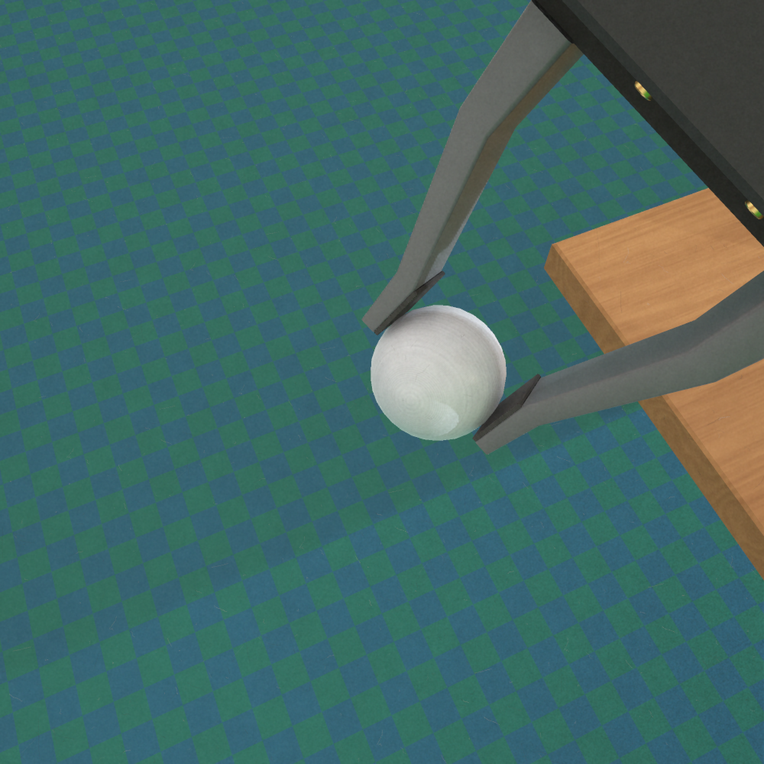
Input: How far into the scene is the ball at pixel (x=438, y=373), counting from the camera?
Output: 20 cm from the camera.
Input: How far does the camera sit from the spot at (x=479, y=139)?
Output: The camera is 17 cm from the spot at (x=479, y=139).
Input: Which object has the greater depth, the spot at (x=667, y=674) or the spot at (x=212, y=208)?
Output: The spot at (x=212, y=208) sits farther back.
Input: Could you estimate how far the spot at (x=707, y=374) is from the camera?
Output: Looks like 17 cm.
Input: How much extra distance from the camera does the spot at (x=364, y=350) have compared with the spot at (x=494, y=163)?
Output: 121 cm farther.
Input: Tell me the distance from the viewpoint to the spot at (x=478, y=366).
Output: Looks like 20 cm.
